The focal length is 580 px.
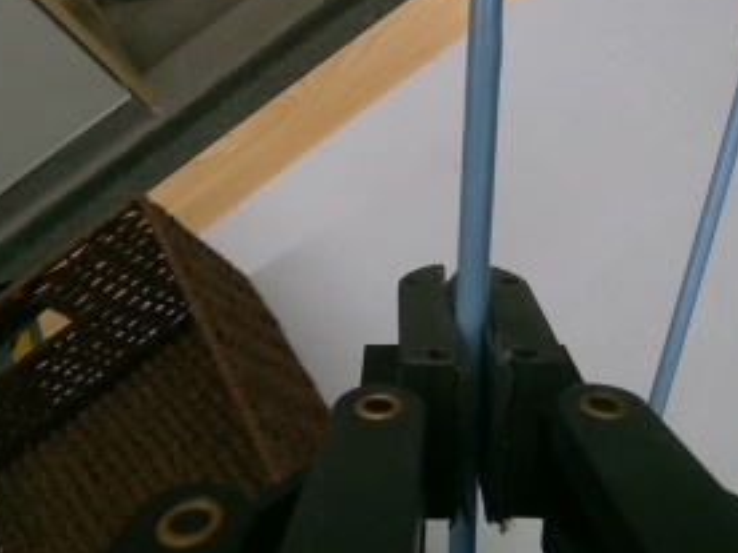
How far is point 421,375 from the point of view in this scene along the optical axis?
3.13 inches

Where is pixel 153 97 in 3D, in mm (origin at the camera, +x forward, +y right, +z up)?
(1479, -535, 448)

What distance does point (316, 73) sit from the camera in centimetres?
52.5

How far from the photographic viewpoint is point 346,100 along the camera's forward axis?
0.499 meters

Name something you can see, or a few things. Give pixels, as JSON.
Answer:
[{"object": "hanger", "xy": [477, 161]}]

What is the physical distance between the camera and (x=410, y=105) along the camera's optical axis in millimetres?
450

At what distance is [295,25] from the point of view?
56.50 inches

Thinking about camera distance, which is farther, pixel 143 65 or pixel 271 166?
pixel 143 65

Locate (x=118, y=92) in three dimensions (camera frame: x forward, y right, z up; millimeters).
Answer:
(1402, -588, 436)

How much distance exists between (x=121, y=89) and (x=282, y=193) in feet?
3.738

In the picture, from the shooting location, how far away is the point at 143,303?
398 mm

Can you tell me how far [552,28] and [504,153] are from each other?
0.381 ft

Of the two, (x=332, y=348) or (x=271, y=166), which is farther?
(x=271, y=166)

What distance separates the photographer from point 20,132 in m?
1.328

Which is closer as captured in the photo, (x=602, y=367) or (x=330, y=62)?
(x=602, y=367)

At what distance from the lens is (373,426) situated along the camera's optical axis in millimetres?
69

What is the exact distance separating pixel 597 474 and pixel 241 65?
1513mm

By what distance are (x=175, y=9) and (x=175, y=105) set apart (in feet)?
1.155
